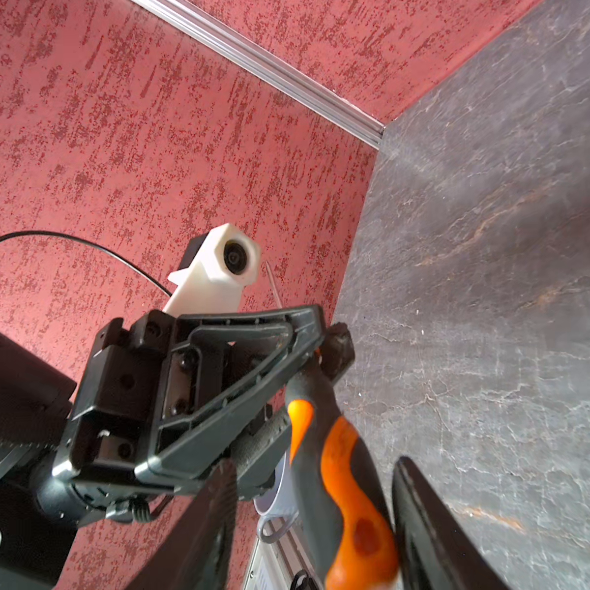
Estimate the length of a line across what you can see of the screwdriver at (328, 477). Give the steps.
Real size ≈ 2.4 cm
Endpoints: (293, 486), (373, 466)
Size in pixels = √((373 - 293)² + (486 - 466)²) = 82 px
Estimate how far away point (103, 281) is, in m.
0.55
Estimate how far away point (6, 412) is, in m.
0.16
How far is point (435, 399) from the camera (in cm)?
35.3
